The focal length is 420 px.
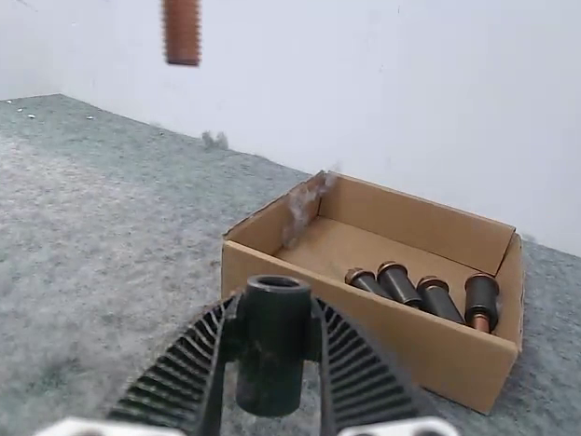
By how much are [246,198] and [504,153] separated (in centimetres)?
24.6

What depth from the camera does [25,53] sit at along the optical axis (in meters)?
0.617

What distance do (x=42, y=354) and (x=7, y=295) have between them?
0.194ft

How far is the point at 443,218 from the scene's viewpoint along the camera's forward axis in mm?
331

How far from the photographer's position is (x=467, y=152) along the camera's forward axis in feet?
1.352

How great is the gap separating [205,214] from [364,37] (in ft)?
0.753

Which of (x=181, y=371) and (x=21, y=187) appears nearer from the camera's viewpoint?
(x=181, y=371)

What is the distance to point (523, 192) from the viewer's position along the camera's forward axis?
403 mm

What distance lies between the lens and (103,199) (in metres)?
0.368

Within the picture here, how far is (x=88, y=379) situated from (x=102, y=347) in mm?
21

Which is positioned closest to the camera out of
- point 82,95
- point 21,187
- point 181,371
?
point 181,371

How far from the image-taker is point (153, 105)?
0.555 meters

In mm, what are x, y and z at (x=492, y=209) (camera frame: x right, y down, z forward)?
(200, -9, 422)

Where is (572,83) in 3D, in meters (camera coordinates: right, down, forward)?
(0.235, -0.113, 0.354)

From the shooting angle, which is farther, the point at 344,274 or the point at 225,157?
the point at 225,157

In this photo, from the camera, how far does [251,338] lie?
114mm

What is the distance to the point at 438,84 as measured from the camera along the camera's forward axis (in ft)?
1.309

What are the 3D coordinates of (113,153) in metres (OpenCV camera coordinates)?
(-0.195, -0.071, 0.463)

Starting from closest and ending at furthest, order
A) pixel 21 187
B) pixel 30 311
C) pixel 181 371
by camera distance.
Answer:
pixel 181 371, pixel 30 311, pixel 21 187

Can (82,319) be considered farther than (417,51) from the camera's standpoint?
No

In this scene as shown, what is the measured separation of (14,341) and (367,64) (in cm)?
36.8

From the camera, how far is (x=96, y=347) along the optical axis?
0.746 ft

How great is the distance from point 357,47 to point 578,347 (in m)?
0.313
